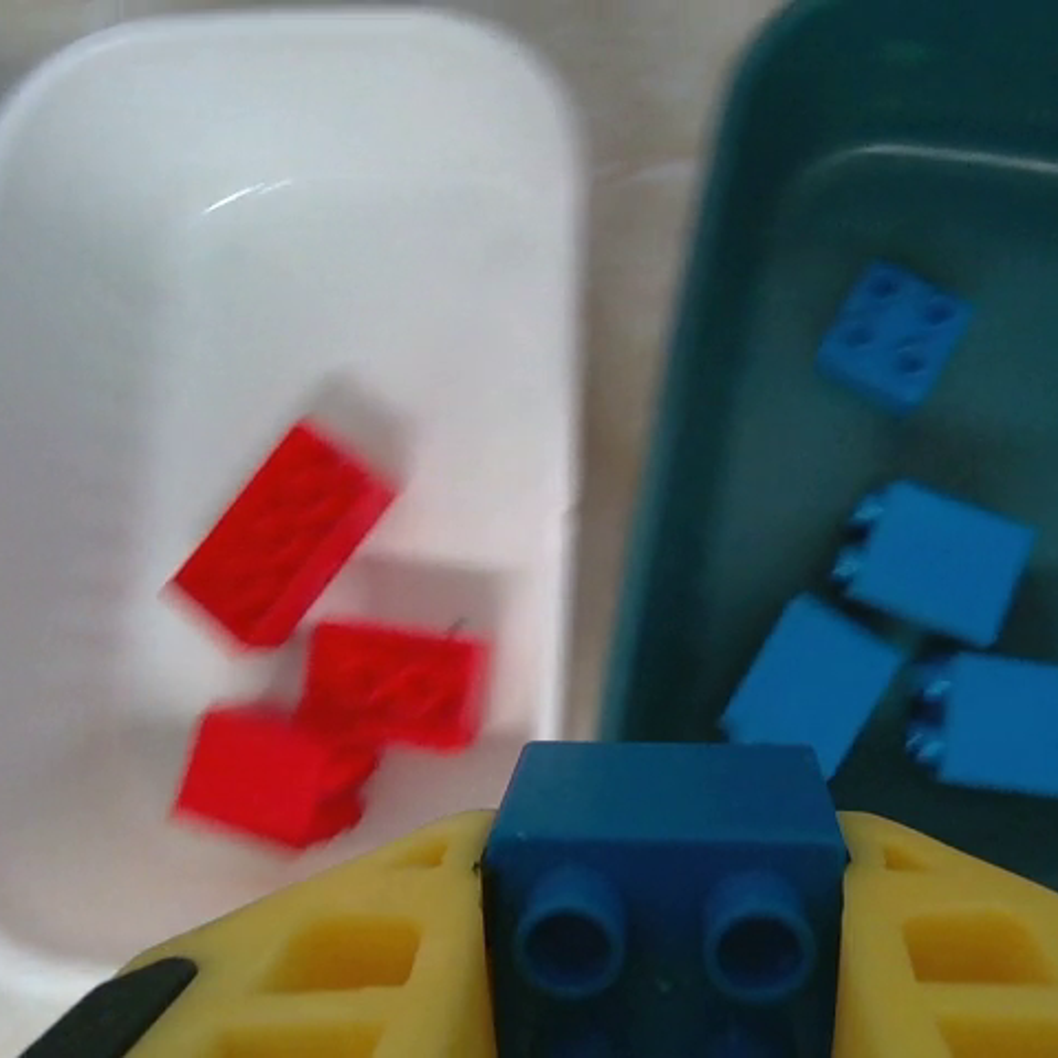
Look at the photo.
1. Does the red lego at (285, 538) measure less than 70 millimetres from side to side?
yes
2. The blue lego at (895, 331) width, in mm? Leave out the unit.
32
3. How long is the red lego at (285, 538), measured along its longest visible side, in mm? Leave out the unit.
63
